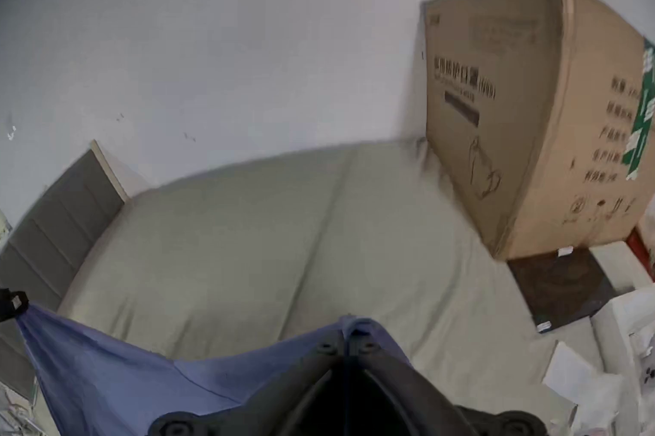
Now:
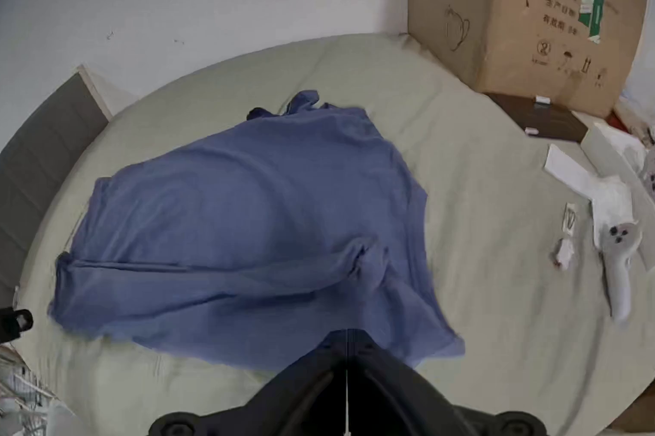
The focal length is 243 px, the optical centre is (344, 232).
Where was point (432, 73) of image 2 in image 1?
[453, 232]
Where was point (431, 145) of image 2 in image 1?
[437, 372]
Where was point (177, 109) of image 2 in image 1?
[190, 240]
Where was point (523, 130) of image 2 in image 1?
[536, 326]
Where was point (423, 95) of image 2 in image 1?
[440, 283]
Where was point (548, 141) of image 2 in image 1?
[557, 335]
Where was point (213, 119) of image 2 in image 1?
[227, 285]
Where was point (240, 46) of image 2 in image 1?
[253, 149]
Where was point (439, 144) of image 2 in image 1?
[445, 370]
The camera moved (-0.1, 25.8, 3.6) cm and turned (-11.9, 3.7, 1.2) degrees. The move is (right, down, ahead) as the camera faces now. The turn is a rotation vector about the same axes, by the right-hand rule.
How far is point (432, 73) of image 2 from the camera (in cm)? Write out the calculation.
Same point in image 1: (453, 232)
Lens distortion: too large to triangulate
Depth by eye ≈ 46.1 cm
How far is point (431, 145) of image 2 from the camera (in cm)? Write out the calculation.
Same point in image 1: (437, 372)
Lens distortion: too large to triangulate
Depth by eye ≈ 31.2 cm
